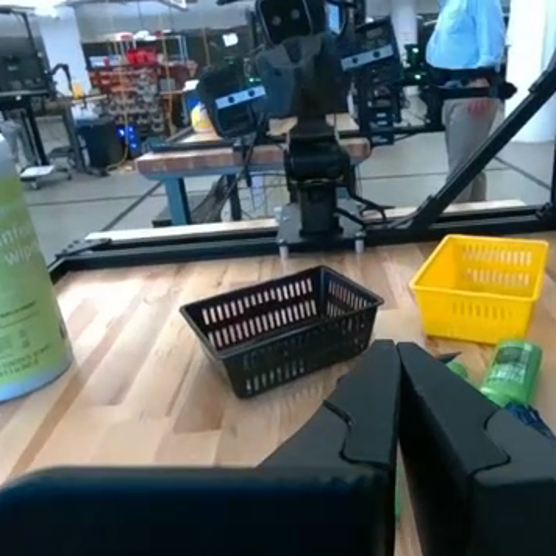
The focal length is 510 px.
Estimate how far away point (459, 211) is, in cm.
78.4
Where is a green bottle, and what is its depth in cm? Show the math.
Pixel: (511, 380)
Edge pixels: (491, 366), (535, 381)
Apparent size = √((535 − 491)² + (381 − 366)²) = 46 px
True size ≈ 3.4 cm
Distance = focal length × true size / apparent size = 510 × 3.4 / 46 = 37.7 cm
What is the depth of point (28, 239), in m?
0.425
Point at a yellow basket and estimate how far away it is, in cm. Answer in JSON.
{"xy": [459, 299], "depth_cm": 45.4}
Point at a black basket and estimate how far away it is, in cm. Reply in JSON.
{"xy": [253, 317], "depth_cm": 49.7}
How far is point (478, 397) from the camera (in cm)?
7.7
